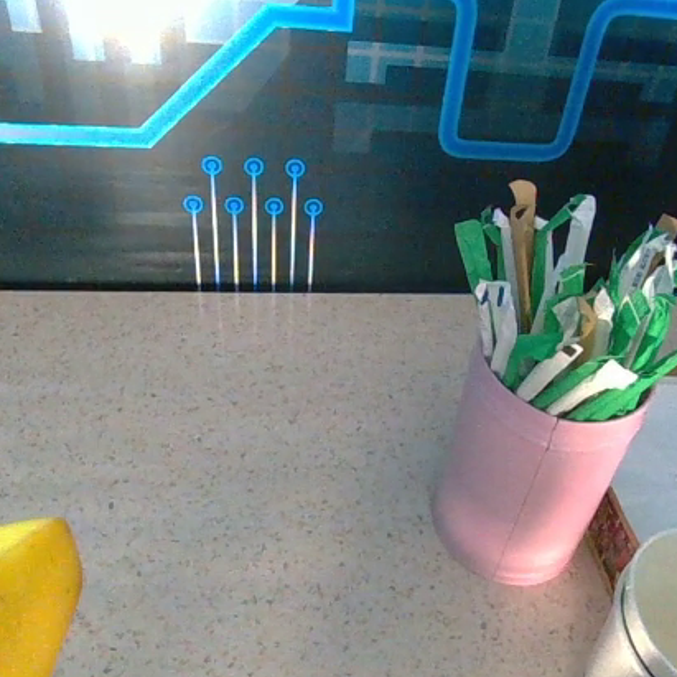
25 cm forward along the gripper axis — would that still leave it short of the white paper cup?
No.
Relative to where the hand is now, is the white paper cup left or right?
Right.
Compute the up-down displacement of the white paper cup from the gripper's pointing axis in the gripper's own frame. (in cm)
16.9 cm down.
